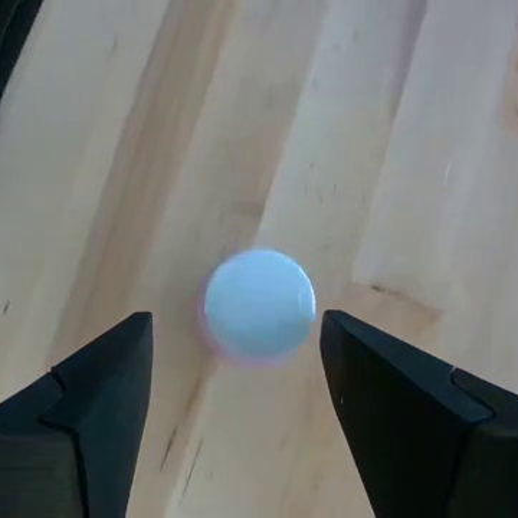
Query: How far from the camera would you say the white cap located at (x=258, y=315) is? Round it. Answer in a sentence.
Result: Along the camera's viewing axis, the white cap located at (x=258, y=315) is 11 cm out.
